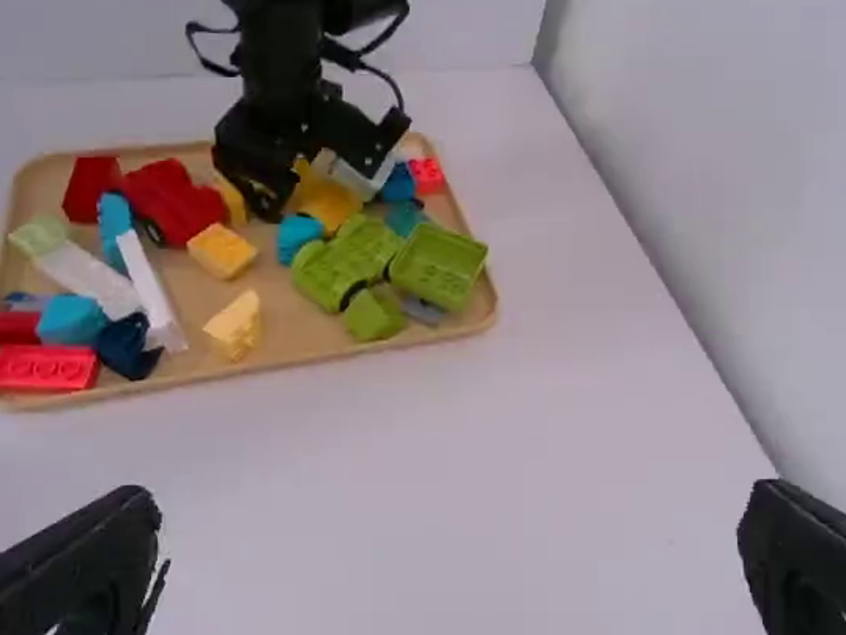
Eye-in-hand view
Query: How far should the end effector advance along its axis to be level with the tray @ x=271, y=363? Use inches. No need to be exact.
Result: 12 inches.
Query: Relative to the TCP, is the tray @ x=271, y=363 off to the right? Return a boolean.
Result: False
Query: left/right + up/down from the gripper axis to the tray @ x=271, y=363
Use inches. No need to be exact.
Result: 5 inches left; 7 inches down.
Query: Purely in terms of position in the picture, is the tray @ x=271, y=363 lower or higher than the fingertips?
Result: Higher.
